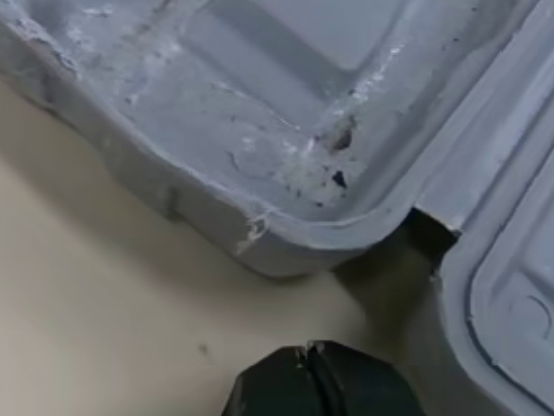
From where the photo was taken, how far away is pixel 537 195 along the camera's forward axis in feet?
0.363

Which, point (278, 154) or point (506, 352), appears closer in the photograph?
point (506, 352)

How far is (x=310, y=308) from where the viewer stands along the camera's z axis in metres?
0.118

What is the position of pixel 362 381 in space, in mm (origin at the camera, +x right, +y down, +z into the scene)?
(9, 18, 76)

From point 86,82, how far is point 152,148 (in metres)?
0.013

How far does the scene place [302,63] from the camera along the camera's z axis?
129mm

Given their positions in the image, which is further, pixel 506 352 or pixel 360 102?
pixel 360 102

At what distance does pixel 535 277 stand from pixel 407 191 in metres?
0.029

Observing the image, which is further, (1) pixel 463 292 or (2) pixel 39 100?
(2) pixel 39 100

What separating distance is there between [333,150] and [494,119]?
0.082 feet

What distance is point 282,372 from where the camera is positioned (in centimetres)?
8.1

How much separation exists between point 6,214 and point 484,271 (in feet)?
0.235

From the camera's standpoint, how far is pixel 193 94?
0.124m

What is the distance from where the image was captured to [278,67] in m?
0.130

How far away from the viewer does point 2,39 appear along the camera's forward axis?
0.111 m

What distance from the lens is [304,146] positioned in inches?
4.87

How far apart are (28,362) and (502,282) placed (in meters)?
0.068

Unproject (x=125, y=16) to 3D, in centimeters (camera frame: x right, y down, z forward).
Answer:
(-2.5, -3.0, 12.6)

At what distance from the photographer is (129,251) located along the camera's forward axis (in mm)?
118

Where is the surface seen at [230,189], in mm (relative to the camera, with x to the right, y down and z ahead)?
(-6, -2, 99)

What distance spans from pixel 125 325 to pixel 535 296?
0.205ft
